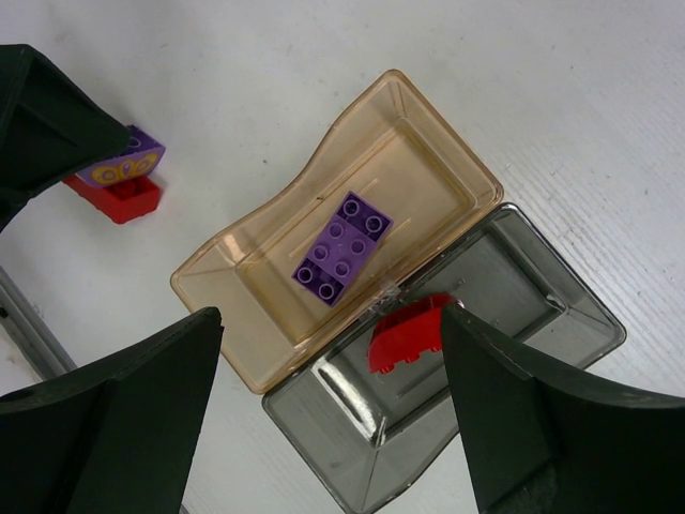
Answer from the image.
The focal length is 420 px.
### Longest side of the purple lego at x=344, y=246 — how long in centimeters?
~6.1 cm.

### Tell me the width of the purple lego at x=344, y=246 in the real world. (Unit: centimeters)
~3.1 cm.

### between the grey tray at x=367, y=431 and the red arched lego at x=408, y=332 which is further from camera
The grey tray.

### How far away does the purple lego at x=344, y=246 sit from the point where this was shot in centimeters?
~24.5 cm.

